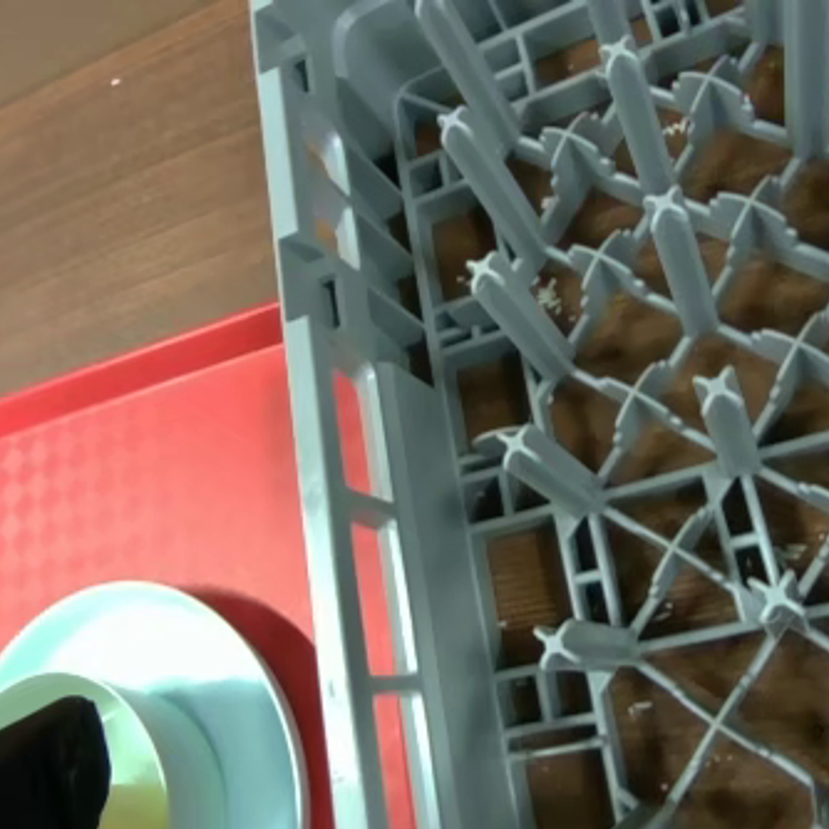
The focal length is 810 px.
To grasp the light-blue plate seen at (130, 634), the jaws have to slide left.
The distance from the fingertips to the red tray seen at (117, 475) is 13.2 in.
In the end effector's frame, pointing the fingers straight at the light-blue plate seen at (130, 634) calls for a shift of 6.1 in to the left and 5.7 in down.
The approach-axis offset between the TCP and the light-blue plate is 8.1 in.
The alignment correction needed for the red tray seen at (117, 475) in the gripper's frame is 7.0 in to the left and 3.9 in down.
